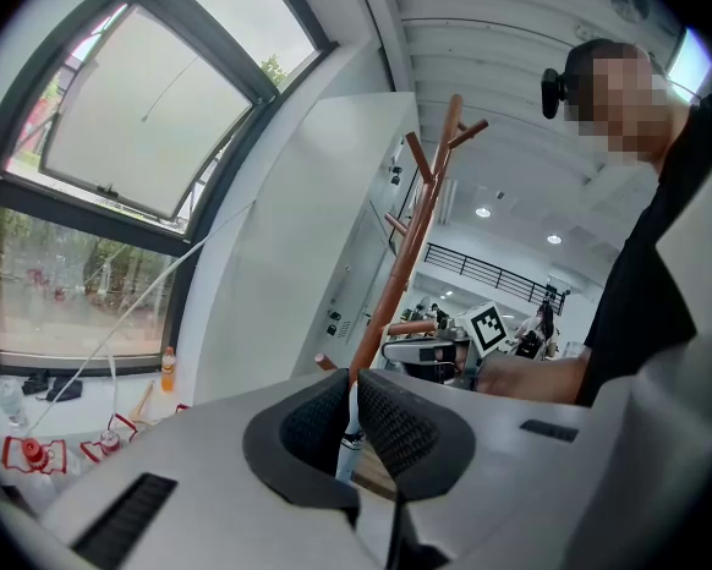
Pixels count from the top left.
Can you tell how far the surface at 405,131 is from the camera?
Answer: I'd say 19.4 inches.
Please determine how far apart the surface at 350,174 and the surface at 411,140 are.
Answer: Somewhere around 9.2 inches.
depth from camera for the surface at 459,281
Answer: Approximately 189.2 inches.
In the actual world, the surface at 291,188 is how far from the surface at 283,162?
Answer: I get 6.5 inches.
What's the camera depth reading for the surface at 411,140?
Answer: Close to 10.5 inches.
